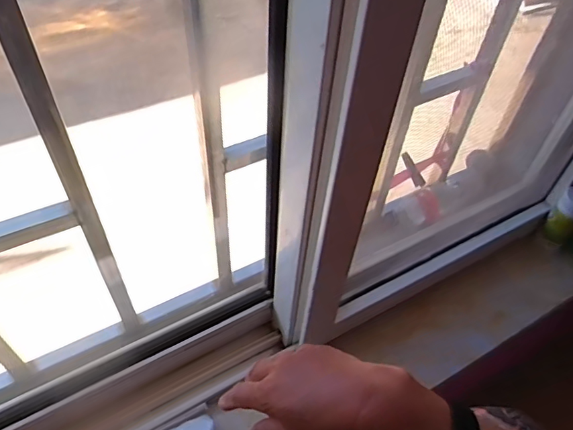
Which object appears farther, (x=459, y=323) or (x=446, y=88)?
(x=446, y=88)

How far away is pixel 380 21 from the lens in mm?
368

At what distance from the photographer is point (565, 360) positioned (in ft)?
3.46

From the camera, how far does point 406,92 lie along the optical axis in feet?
2.32

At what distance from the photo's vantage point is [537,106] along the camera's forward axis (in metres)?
0.85

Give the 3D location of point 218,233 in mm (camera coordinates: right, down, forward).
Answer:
(-98, 28, 701)

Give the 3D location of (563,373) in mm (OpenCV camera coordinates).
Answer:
(629, 360, 1066)

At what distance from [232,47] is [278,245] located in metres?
0.32

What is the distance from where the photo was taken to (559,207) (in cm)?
83.6

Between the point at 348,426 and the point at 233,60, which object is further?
the point at 233,60

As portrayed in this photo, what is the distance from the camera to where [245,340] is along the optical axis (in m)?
0.74

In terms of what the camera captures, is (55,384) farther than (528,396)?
No

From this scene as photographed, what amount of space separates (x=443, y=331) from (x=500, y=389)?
55.0cm

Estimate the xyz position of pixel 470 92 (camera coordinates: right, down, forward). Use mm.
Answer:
(312, -207, 822)

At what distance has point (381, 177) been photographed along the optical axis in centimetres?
84.6

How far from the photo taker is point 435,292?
2.630 ft

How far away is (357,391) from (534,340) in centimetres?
92.9

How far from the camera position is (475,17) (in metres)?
0.73

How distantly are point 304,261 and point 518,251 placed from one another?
53.7 centimetres

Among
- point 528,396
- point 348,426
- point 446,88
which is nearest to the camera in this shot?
point 348,426

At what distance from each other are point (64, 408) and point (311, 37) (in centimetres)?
60.4

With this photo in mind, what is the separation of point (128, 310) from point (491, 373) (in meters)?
0.91

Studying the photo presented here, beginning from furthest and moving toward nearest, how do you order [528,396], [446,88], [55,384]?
[528,396]
[446,88]
[55,384]
